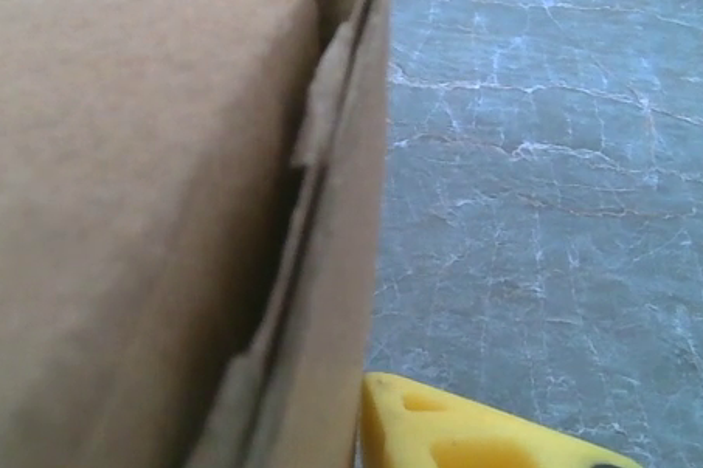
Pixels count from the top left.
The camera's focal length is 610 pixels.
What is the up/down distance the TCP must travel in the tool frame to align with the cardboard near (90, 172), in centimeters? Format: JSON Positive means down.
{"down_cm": -5}
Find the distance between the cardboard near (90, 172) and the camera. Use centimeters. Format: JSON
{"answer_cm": 6}
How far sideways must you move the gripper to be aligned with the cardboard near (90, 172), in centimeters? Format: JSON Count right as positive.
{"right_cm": -2}
